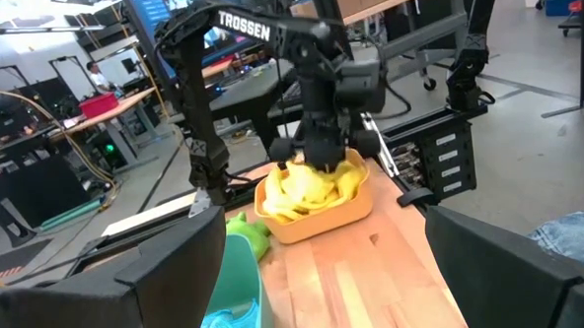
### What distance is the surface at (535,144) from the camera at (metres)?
around 2.02 meters

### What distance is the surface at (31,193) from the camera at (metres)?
around 3.72 meters

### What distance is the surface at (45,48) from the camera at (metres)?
around 4.63 meters

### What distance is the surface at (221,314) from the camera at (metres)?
around 0.39 meters

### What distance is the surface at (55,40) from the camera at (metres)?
around 4.70 meters

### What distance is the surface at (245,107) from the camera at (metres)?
around 1.15 meters

